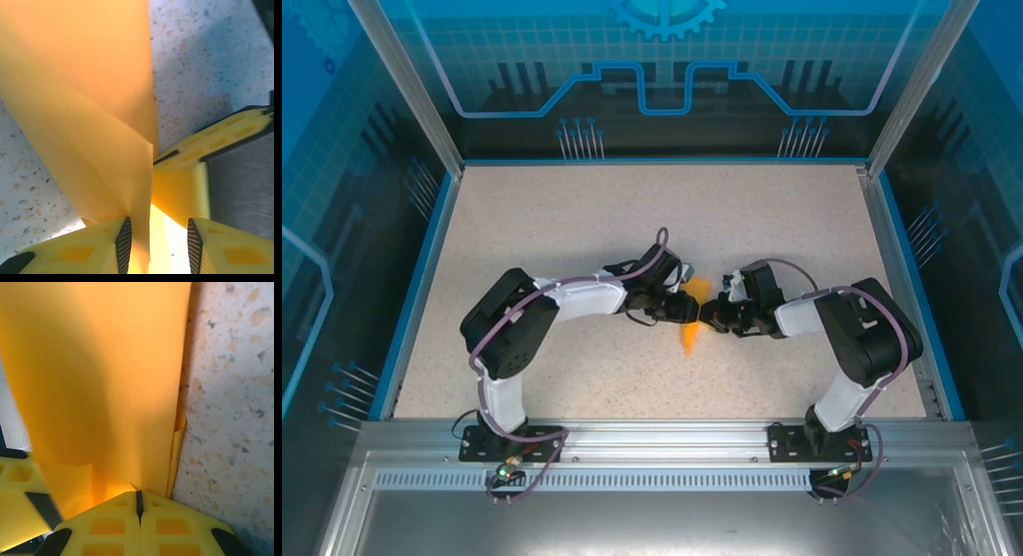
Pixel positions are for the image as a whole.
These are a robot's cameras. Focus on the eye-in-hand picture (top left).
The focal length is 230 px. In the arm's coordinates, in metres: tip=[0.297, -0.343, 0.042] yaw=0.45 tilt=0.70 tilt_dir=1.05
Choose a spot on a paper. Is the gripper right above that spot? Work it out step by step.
Paper: at (84, 89)
Going straight down, the gripper lands at: (138, 214)
Offset right in the picture: about -0.020 m
Offset up in the picture: about 0.056 m
Picture right, in the arm's axes = (cos(yaw), sin(yaw)) = (cos(0.45), sin(0.45)) = (0.900, 0.435)
Picture up, in the arm's axes = (-sin(yaw), cos(yaw)) = (-0.435, 0.900)
Move = offset right * picture right + offset up * picture up = -0.020 * (0.900, 0.435) + 0.056 * (-0.435, 0.900) = (-0.042, 0.042) m
Target = tip + move = (0.297, -0.343) + (-0.042, 0.042) = (0.255, -0.301) m
Length of the move = sqrt((-0.042)^2 + 0.042^2) = 0.059 m
Lined up (within 0.02 m)? 0.059 >= 0.02, so no
